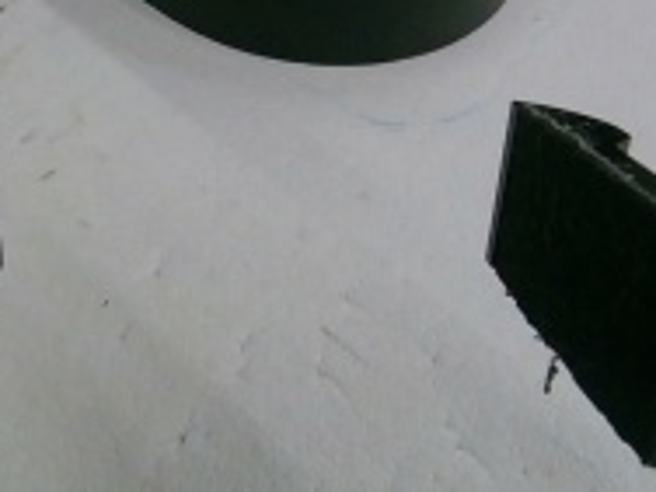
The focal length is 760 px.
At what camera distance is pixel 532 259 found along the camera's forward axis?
116mm

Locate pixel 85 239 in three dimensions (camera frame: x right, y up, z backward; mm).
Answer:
(-62, 2, -187)

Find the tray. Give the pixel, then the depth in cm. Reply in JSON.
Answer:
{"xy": [284, 5], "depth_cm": 21.8}

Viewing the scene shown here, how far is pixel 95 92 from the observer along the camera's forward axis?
0.703 feet

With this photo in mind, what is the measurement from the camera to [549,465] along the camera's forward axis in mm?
179

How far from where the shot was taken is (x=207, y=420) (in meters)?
0.168

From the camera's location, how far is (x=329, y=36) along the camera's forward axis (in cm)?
22.7

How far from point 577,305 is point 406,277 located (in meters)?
0.095

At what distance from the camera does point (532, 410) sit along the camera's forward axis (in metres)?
0.185

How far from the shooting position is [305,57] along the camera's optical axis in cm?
23.4

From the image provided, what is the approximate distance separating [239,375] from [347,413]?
25 millimetres

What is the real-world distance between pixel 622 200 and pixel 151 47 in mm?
171

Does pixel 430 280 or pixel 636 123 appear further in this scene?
pixel 636 123

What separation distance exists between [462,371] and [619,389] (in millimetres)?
92

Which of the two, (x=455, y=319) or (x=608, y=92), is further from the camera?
(x=608, y=92)

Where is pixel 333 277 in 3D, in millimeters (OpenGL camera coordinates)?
(0, -8, -195)

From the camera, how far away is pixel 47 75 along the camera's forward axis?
0.703 ft

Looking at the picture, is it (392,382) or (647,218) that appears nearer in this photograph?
(647,218)
